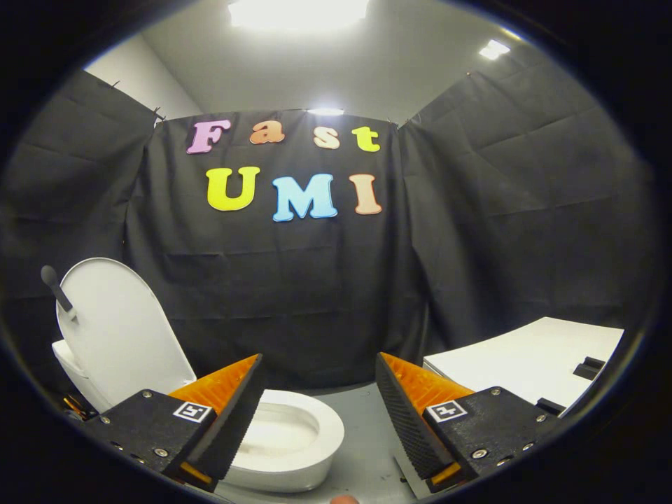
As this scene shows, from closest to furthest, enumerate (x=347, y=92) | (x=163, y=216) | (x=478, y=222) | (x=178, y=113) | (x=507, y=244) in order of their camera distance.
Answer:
(x=507, y=244), (x=478, y=222), (x=163, y=216), (x=178, y=113), (x=347, y=92)

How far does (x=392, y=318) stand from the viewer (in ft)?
3.92

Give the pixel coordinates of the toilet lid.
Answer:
[117, 329]

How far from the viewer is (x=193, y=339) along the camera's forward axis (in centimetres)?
92.4

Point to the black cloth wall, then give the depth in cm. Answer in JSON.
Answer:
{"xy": [306, 307], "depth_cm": 111.5}

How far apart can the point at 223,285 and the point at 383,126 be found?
155.5cm

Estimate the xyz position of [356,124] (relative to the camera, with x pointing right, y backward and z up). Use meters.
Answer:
(0.150, -1.346, 1.009)

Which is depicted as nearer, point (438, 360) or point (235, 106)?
point (438, 360)

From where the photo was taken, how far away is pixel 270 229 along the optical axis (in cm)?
113.5

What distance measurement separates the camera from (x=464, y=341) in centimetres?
79.7

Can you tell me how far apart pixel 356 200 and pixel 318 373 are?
110.8cm

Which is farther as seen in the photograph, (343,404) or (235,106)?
(235,106)

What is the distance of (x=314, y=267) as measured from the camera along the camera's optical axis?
3.782ft

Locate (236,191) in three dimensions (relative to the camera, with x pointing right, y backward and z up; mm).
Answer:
(-535, -1130, 384)

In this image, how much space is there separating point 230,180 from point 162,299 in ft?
2.68

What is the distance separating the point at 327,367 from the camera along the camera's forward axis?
3.562 feet

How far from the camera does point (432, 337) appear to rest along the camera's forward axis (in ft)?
3.21

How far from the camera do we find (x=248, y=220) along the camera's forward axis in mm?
1116

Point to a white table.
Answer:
[537,363]

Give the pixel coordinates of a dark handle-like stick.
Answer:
(56, 287)

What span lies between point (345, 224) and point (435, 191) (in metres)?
0.52

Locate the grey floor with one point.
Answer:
(362, 434)
